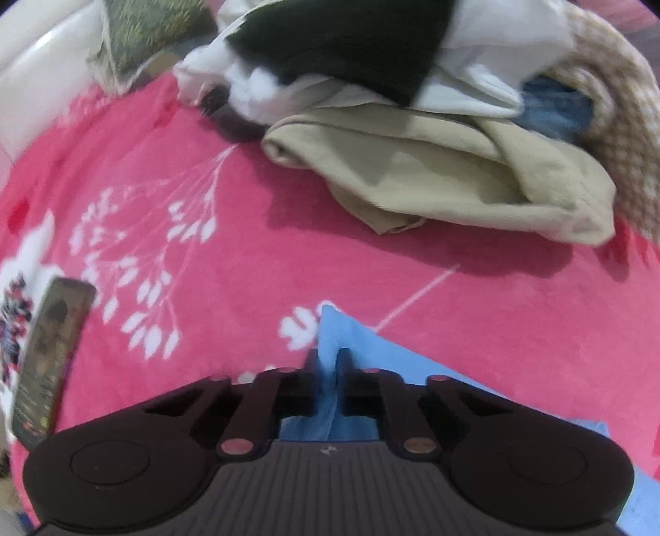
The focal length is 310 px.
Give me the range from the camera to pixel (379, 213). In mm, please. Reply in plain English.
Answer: The range from the camera to pixel (379, 213) is 184 mm.
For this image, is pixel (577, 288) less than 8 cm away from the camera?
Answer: No.
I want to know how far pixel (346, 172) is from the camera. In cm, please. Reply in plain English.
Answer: The distance between the lens and pixel (346, 172) is 14.5 cm.
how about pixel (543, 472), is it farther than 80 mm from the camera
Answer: No.
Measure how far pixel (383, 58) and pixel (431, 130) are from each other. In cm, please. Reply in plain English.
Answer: Straight-line distance, pixel (383, 58) to pixel (431, 130): 4.1 cm.
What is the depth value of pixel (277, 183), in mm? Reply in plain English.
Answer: Pixel (277, 183) has a depth from the camera of 222 mm.
